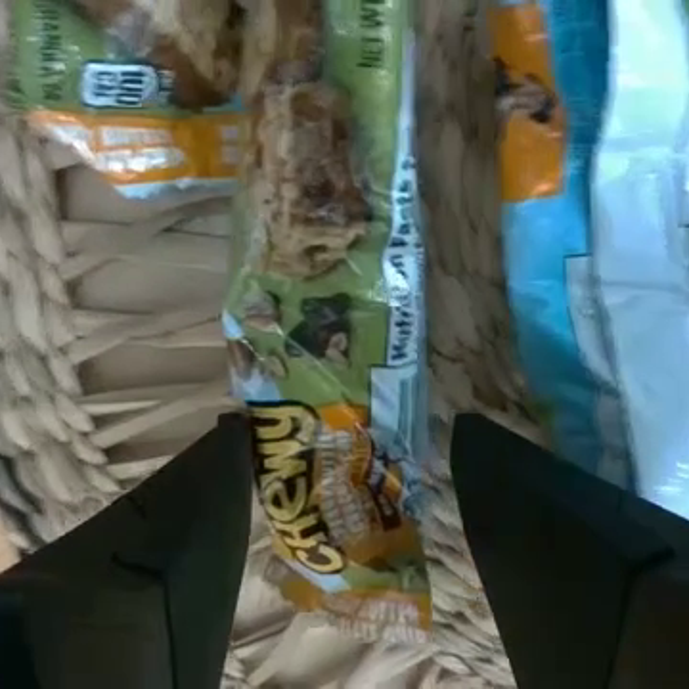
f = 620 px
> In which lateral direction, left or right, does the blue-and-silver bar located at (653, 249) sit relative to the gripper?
right
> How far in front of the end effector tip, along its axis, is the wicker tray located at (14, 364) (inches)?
0.7 in
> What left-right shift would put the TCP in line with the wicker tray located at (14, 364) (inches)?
2.7 in to the left
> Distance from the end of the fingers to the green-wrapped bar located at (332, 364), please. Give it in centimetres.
2.2 cm
